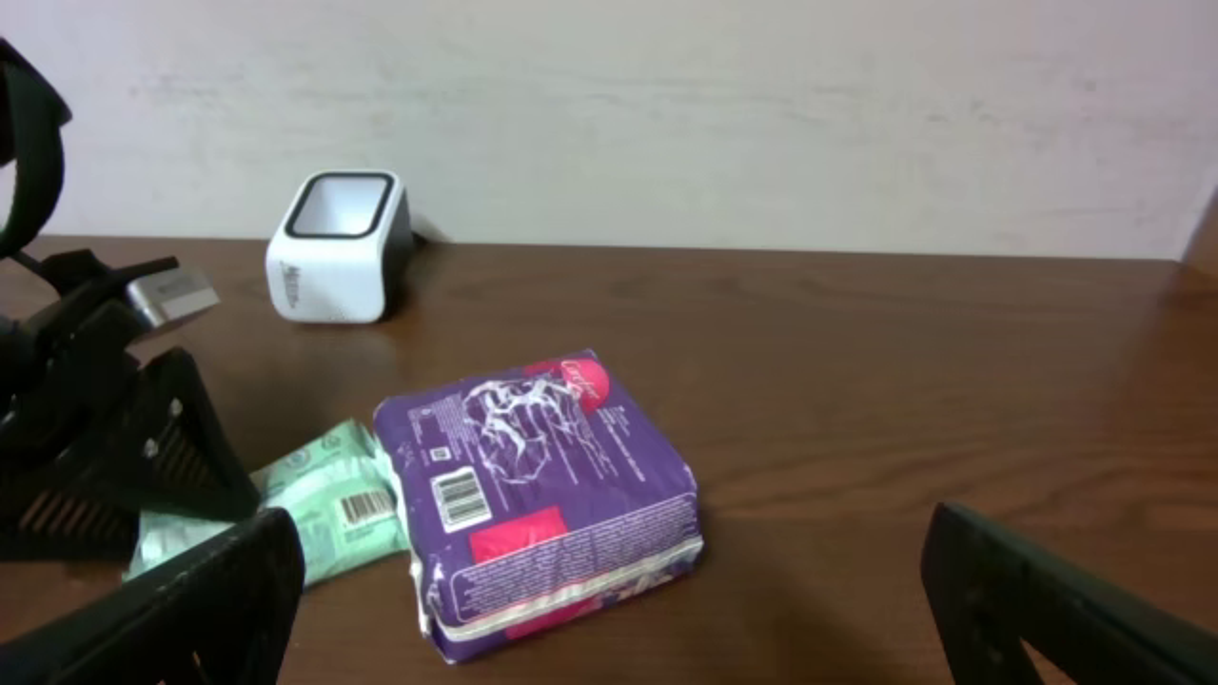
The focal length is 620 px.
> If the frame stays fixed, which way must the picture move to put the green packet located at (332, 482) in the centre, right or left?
right
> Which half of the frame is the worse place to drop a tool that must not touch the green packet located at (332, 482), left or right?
left
